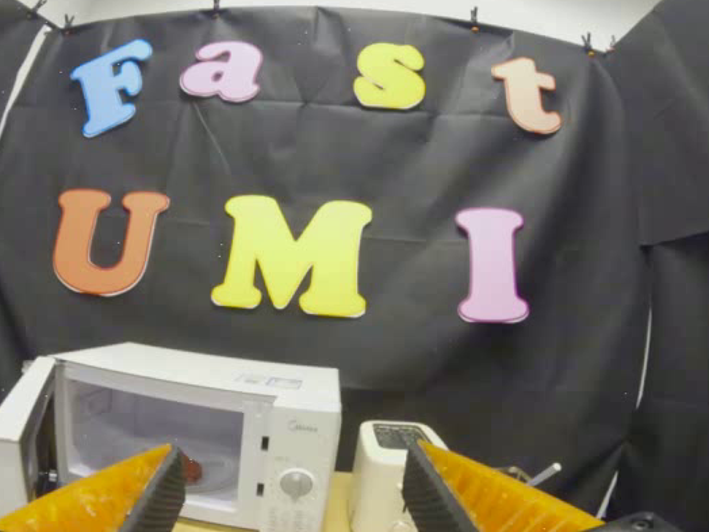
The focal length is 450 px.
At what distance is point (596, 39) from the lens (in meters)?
1.171

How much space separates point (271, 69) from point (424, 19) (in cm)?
53.0

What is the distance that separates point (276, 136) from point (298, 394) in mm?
781

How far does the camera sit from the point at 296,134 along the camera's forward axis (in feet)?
3.471

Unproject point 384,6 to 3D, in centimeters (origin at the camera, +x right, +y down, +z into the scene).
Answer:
(14.3, -96.5, 119.4)

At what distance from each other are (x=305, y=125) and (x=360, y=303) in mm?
534

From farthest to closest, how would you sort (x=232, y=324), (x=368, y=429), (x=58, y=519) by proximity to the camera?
(x=232, y=324) > (x=368, y=429) > (x=58, y=519)

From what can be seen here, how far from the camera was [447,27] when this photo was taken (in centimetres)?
115.3

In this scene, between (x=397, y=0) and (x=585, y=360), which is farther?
(x=397, y=0)

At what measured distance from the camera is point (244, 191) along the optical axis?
39.99 inches

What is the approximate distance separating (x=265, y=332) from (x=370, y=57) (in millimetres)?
903

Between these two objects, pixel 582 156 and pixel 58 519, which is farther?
pixel 582 156

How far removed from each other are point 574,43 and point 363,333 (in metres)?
1.283

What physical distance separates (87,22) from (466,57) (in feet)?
4.278

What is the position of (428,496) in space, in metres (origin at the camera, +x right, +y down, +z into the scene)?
(0.027, 0.083, 0.122)

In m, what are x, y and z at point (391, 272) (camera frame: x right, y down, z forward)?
(0.086, 0.017, 0.991)

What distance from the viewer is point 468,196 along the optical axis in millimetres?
1034

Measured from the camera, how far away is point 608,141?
106.2cm

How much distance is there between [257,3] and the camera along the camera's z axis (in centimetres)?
116.7

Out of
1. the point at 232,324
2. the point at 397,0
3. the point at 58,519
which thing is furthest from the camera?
the point at 397,0

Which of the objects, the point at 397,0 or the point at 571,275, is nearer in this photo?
the point at 571,275

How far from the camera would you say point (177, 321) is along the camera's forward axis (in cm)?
91.8

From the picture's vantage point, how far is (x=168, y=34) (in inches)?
42.72
